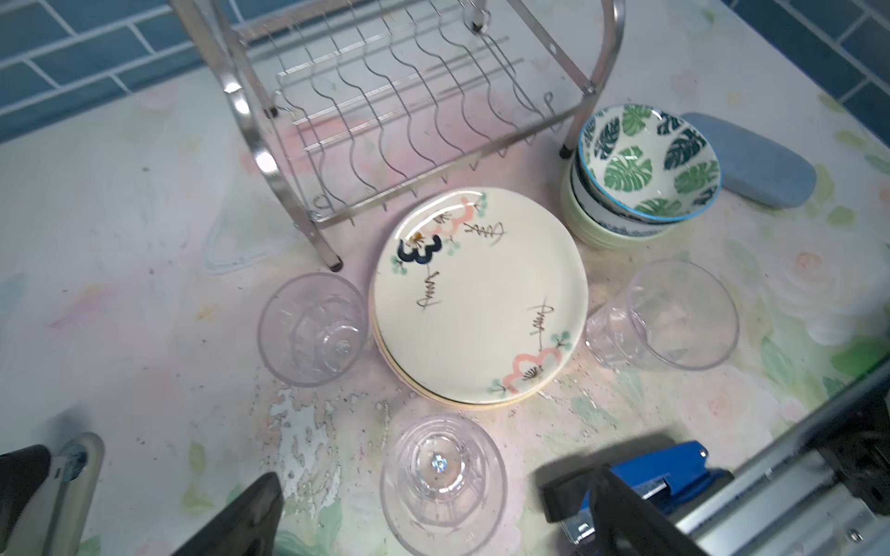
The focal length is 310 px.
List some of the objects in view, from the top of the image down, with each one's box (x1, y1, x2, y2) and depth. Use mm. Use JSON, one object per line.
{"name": "metal dish rack", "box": [169, 0, 624, 272], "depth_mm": 412}
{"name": "leaf pattern bowl", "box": [578, 104, 722, 224], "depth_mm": 319}
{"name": "leaf pattern bowl", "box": [562, 153, 675, 238], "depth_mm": 285}
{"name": "leaf pattern bowl", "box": [560, 163, 674, 250], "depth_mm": 305}
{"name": "white floral plate", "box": [371, 188, 588, 404], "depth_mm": 309}
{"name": "clear drinking glass", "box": [381, 414, 507, 556], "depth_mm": 286}
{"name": "blue stapler", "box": [560, 442, 728, 545], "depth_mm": 264}

